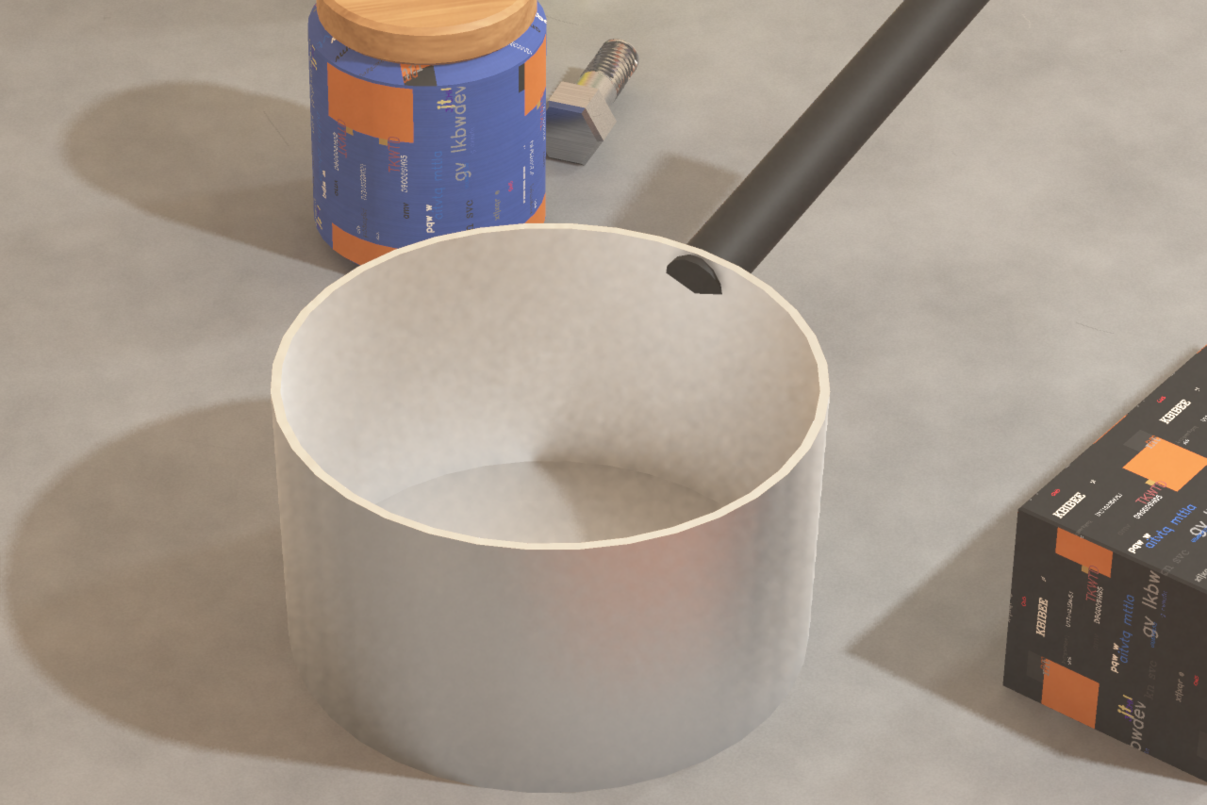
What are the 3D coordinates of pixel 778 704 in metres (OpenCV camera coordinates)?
(0.054, 0.094, 1.333)

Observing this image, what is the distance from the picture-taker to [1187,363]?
1.36 metres

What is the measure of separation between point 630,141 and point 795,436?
0.27 meters

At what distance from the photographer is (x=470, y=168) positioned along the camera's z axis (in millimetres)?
1487

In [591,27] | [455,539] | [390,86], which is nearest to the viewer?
[455,539]

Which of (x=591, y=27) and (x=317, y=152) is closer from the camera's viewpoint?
(x=317, y=152)

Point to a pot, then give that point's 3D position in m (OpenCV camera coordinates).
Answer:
(571, 446), at (-0.010, 0.014, 1.424)

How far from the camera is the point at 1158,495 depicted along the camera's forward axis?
1306 millimetres

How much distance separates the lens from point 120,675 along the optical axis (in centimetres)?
134.2

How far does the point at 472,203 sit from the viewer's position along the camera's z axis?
4.908 feet

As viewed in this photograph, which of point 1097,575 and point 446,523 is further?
point 446,523

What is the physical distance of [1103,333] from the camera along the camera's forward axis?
4.915 feet

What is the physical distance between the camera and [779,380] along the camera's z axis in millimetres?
1357

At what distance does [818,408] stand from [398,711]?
156 millimetres

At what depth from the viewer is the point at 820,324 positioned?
150.0 cm

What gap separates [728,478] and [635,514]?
1.29 inches

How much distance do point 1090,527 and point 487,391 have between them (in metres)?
0.22

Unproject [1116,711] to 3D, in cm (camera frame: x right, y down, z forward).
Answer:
(15.7, 9.4, 131.5)
